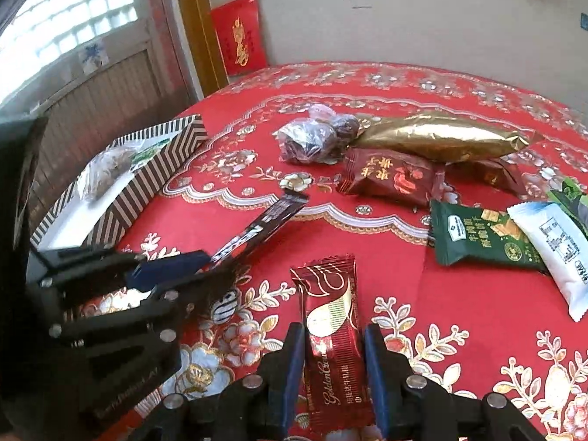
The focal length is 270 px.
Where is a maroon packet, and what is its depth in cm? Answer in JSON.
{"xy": [390, 177], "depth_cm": 14.6}
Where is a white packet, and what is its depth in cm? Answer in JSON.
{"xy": [555, 244], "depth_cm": 10.2}
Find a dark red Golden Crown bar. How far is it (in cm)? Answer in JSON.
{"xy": [332, 336], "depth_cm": 11.4}
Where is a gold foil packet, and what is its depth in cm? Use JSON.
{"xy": [441, 138], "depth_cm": 13.6}
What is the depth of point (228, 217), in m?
0.175
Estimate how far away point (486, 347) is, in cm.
9.6
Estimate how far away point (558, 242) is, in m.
0.102
